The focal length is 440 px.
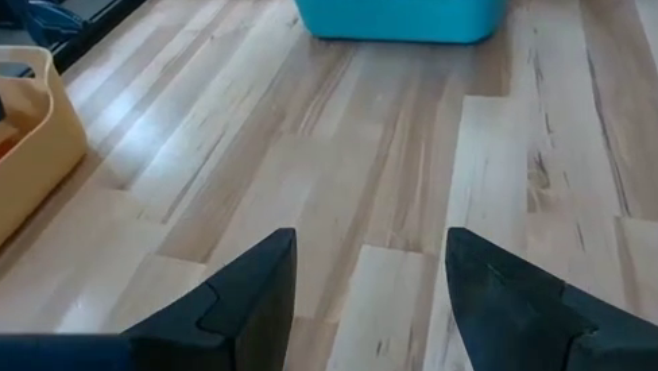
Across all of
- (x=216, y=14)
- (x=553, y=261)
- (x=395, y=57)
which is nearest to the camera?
(x=553, y=261)

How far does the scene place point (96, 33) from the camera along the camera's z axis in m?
0.495

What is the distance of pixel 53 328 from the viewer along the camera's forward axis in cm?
25.0

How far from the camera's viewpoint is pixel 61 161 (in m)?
0.327

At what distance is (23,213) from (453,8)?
1.143 ft

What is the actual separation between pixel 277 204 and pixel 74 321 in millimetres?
133

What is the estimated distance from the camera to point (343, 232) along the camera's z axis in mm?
260

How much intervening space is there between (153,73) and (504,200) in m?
0.346

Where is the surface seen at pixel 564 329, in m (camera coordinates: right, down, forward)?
(0.033, 0.020, 0.062)

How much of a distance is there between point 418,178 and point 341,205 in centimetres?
5.2

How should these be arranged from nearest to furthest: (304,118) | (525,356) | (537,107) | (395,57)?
(525,356) → (537,107) → (304,118) → (395,57)

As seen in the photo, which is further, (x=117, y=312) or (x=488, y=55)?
(x=488, y=55)

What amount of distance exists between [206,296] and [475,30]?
0.340 m

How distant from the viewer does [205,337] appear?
0.058 metres

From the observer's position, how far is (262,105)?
0.360 m

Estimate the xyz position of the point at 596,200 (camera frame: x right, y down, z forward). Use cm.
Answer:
(15.2, 0.8, 24.4)

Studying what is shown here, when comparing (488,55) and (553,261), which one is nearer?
(553,261)

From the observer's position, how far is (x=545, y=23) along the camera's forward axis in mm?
371

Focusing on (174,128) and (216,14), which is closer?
(174,128)

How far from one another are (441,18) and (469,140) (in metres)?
0.115

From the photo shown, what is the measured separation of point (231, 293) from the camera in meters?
0.071

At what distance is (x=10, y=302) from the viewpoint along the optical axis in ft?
0.878

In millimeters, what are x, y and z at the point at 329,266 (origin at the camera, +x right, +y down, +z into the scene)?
(0, 45, 247)
